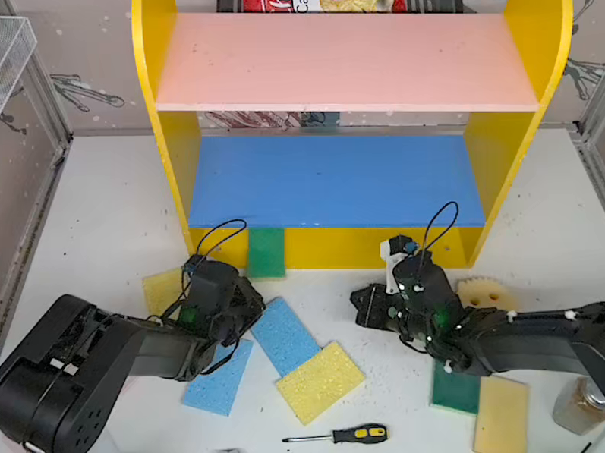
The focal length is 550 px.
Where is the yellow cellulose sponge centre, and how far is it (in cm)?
(322, 379), 86.8 cm
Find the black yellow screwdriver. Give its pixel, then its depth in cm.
(361, 432), 80.8 cm
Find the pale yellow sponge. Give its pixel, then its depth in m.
(502, 404), 0.843 m
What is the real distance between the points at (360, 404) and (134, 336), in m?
0.472
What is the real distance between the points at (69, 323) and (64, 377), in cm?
4.8
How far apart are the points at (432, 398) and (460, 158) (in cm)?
41.8
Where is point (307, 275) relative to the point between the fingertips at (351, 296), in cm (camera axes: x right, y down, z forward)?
-7.3, -2.6, 4.7
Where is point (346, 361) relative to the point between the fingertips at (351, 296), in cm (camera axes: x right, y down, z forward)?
-1.3, 9.5, -4.4
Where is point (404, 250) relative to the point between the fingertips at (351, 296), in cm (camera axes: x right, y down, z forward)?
7.3, -8.8, -8.1
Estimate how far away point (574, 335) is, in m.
0.521
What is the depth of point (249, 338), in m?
0.923
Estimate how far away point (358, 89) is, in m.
0.717
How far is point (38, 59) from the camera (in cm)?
112.0
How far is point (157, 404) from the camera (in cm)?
85.5
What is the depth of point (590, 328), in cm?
50.9
